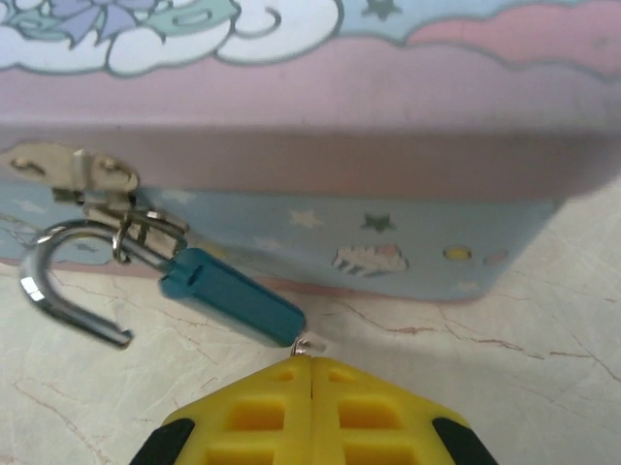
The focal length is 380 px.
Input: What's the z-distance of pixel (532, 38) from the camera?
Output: 0.048 m
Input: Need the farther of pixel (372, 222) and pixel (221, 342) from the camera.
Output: pixel (221, 342)
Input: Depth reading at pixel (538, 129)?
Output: 0.045 m
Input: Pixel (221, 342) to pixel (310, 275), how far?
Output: 0.034 m
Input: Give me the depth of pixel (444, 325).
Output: 0.106 m
